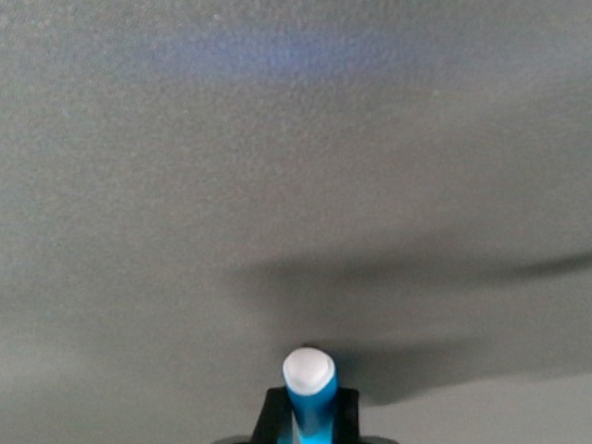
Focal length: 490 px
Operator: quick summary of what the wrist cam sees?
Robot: A blue cylindrical object with a white end sits between dark gripper fingers at the bottom edge, against a plain grey surface with soft shadows.
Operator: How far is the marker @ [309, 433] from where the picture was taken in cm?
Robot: 15.0
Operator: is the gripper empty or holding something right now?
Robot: It's holding something between its fingers.
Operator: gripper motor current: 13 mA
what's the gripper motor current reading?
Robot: The gripper motor current reads 13 mA.
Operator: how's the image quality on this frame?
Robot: Dim, a bit soft and grainy.
